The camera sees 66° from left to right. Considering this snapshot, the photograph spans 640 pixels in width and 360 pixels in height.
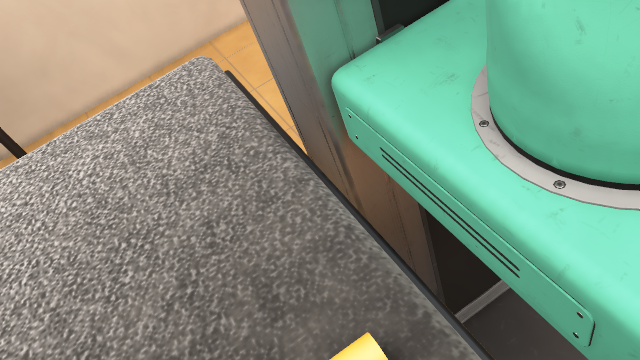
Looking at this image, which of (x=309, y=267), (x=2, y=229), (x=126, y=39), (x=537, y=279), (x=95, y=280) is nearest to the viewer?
(x=537, y=279)

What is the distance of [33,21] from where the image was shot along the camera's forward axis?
1.80m

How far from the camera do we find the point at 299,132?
55.3 cm

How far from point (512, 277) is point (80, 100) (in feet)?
6.89

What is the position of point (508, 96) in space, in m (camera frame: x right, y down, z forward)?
(0.099, -0.044, 0.262)

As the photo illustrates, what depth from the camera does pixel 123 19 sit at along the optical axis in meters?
1.95

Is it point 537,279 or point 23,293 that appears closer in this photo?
point 537,279

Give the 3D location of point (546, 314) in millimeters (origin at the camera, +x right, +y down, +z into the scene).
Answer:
(129, 76, 282)

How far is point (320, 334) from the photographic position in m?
0.33

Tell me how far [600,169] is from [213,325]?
266 mm

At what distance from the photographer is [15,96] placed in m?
1.91

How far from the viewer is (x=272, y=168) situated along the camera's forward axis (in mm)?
447

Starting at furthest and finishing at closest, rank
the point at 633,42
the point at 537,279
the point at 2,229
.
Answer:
the point at 2,229
the point at 537,279
the point at 633,42

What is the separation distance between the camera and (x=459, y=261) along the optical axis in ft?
2.22

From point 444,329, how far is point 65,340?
0.29 metres

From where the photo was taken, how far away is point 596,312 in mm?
231

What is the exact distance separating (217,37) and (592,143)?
2111 millimetres

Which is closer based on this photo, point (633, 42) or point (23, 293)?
point (633, 42)

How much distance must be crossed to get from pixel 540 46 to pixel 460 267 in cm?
51.0

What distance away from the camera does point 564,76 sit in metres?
0.22

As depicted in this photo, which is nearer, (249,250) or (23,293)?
(249,250)

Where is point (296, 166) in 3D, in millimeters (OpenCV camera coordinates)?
(-21, -12, 443)

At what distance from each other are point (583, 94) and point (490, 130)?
7.9 centimetres
